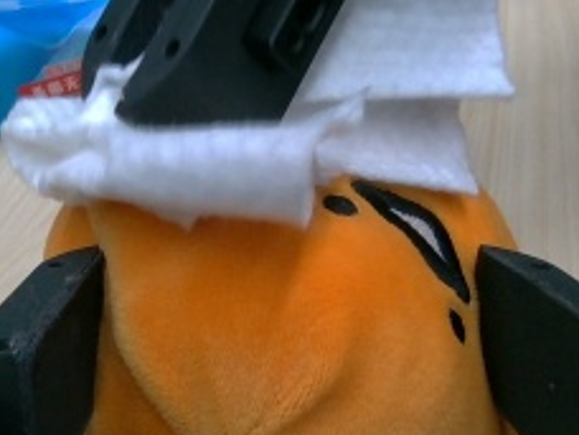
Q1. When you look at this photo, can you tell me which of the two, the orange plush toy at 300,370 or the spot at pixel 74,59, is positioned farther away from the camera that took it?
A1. spot at pixel 74,59

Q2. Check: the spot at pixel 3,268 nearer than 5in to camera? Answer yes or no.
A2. No.

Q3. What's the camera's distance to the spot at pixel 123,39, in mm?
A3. 82

